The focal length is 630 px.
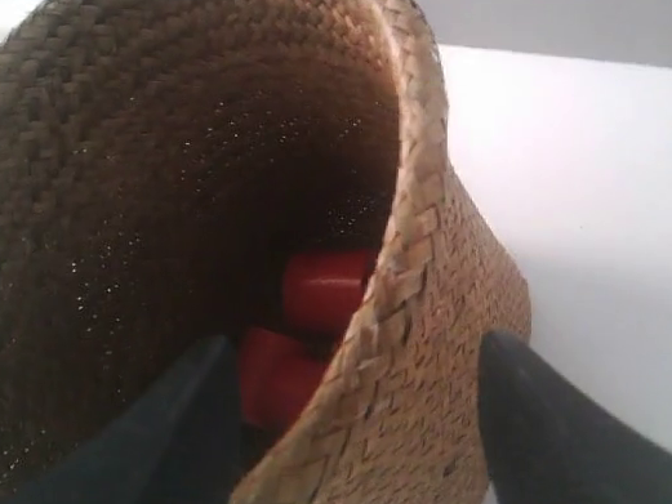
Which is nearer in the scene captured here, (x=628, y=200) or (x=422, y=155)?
(x=422, y=155)

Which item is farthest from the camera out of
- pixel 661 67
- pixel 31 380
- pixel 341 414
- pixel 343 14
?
pixel 661 67

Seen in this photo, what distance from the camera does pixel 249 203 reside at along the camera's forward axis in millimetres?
400

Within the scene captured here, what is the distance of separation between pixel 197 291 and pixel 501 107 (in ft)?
0.846

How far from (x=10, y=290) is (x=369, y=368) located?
23.9 cm

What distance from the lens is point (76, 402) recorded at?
1.129ft

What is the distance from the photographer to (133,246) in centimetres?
36.6

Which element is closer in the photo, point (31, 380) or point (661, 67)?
point (31, 380)

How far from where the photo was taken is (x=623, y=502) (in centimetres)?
6.9

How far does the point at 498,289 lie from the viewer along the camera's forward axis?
27.9 cm

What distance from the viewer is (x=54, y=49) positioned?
0.294m

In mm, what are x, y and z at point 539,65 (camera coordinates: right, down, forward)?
(154, -142, 476)

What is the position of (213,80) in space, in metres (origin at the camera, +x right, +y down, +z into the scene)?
(-0.062, -0.087, 0.319)

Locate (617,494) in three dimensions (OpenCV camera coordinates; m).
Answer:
(0.031, 0.026, 0.070)

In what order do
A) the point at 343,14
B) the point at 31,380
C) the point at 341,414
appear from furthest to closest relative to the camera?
1. the point at 31,380
2. the point at 343,14
3. the point at 341,414

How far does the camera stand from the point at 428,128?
0.163m

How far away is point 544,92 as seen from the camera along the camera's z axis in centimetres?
46.2

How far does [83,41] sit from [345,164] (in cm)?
15.0

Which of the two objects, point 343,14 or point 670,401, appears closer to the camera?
point 343,14

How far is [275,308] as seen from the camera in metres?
0.438

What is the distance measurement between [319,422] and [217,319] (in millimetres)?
288

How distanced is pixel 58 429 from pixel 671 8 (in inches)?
18.70

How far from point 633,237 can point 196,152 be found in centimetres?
26.5
